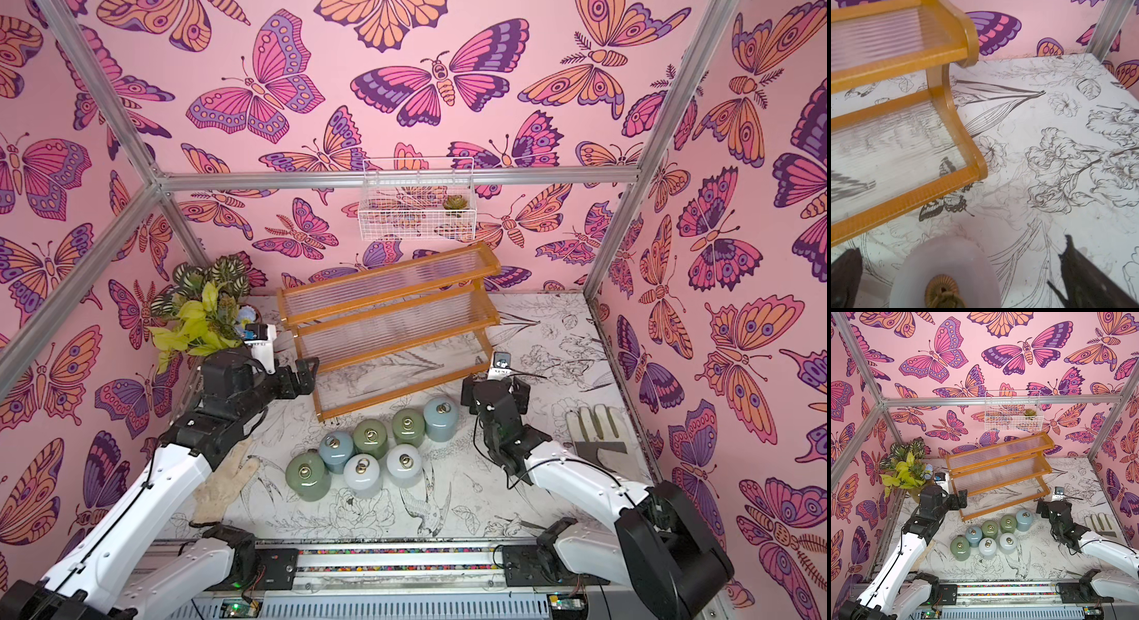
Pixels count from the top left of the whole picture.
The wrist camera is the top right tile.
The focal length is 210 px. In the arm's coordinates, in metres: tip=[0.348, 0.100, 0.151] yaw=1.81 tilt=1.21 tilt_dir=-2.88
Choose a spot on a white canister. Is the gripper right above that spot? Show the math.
White canister: at (943, 284)
Where the gripper would land: (962, 286)
Error right in the picture ≈ -0.012 m
Error up in the picture ≈ 0.001 m
Picture right, in the arm's axes = (cos(yaw), sin(yaw)) = (cos(1.81), sin(1.81)) = (-0.237, 0.972)
Picture up, in the arm's axes = (-sin(yaw), cos(yaw)) = (-0.972, -0.237)
Move = error right × picture right + error up × picture up = -0.012 × (-0.237, 0.972) + 0.001 × (-0.972, -0.237) = (0.002, -0.012) m
Target = tip + move = (0.348, 0.100) + (0.002, -0.012) = (0.350, 0.088) m
Distance to move = √(0.002² + (-0.012)²) = 0.012 m
Lined up (within 0.02 m)? 0.012 < 0.02, so yes
